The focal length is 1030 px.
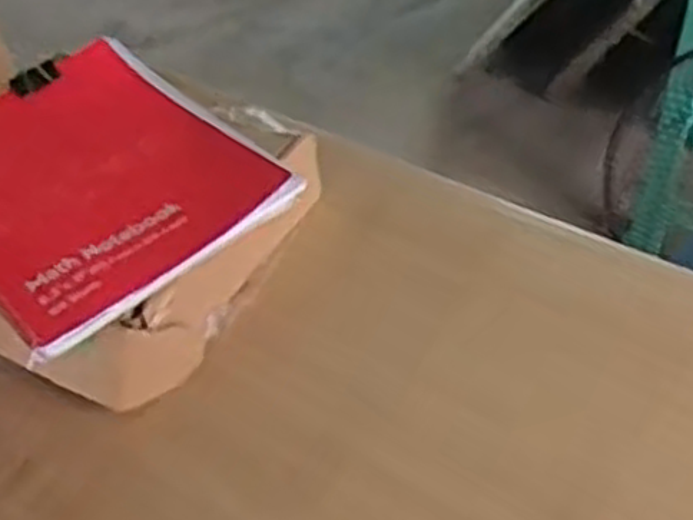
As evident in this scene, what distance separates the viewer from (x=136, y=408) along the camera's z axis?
0.73 m

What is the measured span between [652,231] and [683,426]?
139.9 centimetres

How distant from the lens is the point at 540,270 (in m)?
0.76

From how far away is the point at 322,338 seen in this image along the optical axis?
2.401ft

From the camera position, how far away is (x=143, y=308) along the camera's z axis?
27.80 inches

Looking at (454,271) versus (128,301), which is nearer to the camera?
(128,301)

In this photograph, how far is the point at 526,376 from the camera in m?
0.72

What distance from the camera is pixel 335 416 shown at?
0.69 metres

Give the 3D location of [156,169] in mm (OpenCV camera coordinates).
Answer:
(-148, -70, 800)

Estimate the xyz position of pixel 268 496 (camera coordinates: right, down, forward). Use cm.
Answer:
(-5.0, 15.0, 65.5)

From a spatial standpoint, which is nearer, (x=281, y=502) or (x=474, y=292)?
(x=281, y=502)

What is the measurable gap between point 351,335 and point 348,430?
76 mm

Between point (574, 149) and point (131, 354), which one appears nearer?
point (131, 354)

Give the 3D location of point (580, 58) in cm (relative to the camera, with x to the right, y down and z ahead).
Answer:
(53.8, -46.4, 237.5)

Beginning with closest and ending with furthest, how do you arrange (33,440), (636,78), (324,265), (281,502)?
(281,502) → (33,440) → (324,265) → (636,78)

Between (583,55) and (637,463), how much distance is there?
183.1 centimetres

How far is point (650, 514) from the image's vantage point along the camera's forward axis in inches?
24.98

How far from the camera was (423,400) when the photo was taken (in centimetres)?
69.8

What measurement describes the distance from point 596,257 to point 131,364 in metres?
0.34

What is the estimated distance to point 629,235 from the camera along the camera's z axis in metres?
2.11

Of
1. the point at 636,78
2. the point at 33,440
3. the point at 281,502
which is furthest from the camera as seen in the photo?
the point at 636,78

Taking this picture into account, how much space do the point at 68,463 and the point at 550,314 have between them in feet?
1.17

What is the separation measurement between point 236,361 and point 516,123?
1860mm
